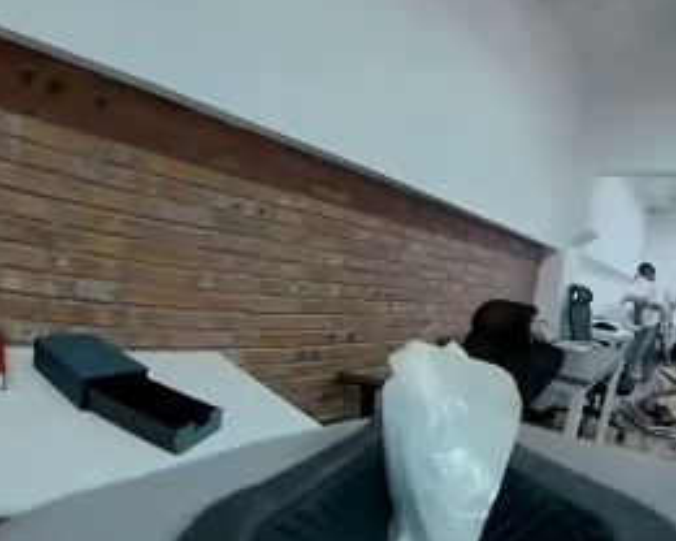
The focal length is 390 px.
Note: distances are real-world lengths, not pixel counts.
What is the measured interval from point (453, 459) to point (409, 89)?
154.2cm

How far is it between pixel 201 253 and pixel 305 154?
1.580ft

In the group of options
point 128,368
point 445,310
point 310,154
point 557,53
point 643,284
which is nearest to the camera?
point 128,368

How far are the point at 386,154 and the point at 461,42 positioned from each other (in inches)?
29.96

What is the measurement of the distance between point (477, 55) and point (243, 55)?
1259mm

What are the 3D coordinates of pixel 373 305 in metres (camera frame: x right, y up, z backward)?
(0.146, -0.150, -1.659)

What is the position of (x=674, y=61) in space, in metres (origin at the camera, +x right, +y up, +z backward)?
(2.602, 1.640, -2.123)

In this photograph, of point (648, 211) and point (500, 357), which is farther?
point (648, 211)

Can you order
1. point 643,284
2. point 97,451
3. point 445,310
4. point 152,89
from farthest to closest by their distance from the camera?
point 643,284
point 445,310
point 152,89
point 97,451

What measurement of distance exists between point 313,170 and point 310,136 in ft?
0.651

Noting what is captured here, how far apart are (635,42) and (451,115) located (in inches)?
94.10

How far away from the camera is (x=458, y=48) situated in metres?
1.563

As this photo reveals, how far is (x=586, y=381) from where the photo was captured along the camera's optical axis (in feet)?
4.853

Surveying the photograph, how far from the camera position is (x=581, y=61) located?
8.885 feet

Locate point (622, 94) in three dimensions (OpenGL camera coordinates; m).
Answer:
(2.269, 1.415, -2.455)

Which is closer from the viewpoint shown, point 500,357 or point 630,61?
point 500,357

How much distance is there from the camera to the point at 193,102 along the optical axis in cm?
95.0

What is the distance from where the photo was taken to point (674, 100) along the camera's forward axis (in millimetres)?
2135

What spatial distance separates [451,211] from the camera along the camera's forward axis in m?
1.937

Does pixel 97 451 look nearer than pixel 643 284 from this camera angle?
Yes

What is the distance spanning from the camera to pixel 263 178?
123.7 centimetres

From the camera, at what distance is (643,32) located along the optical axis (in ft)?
7.184

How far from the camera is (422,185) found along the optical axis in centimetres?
154.2
